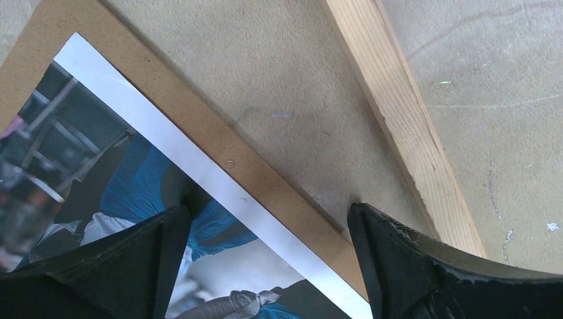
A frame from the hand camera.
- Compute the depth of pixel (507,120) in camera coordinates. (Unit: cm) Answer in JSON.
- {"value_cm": 13.0}
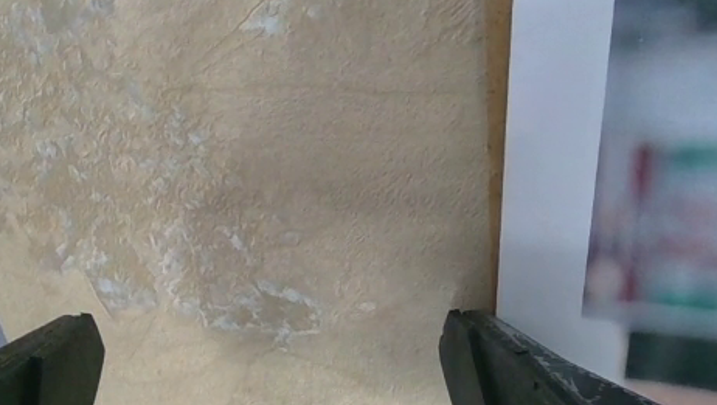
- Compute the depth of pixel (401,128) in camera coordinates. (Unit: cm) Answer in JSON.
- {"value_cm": 14.2}
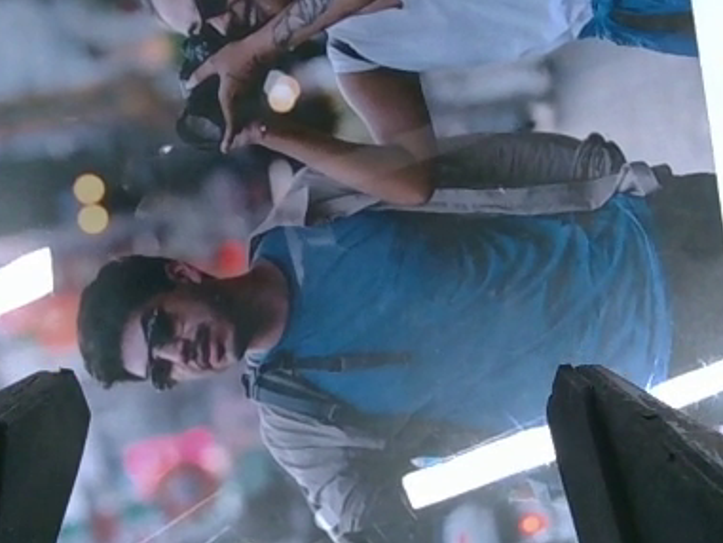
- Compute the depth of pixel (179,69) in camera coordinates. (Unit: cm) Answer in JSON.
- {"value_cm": 23.8}
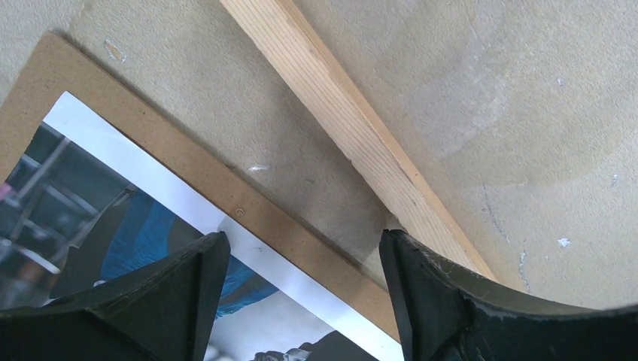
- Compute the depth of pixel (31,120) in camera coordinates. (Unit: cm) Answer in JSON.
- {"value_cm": 13.3}
